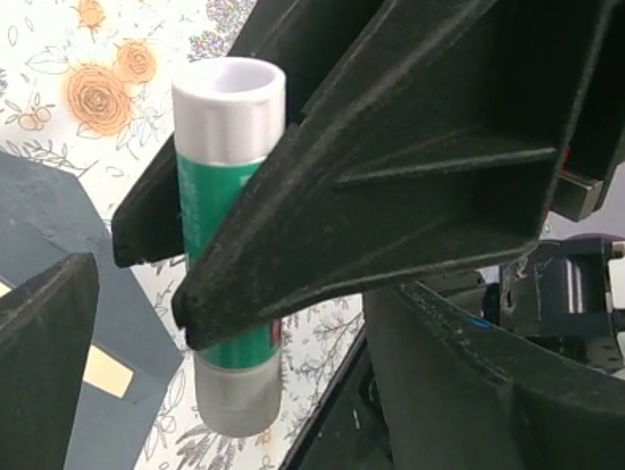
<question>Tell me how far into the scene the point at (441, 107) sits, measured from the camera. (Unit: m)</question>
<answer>The depth is 0.119 m.</answer>
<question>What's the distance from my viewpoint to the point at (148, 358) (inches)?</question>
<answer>I'd estimate 12.7 in.</answer>
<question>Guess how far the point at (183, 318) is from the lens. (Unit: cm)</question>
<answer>Maybe 10.2 cm.</answer>
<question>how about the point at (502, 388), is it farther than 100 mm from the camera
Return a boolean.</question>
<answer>False</answer>
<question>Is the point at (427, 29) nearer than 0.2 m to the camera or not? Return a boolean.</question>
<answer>True</answer>
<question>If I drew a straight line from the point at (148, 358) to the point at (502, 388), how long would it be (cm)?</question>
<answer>Roughly 27.2 cm in a straight line.</answer>
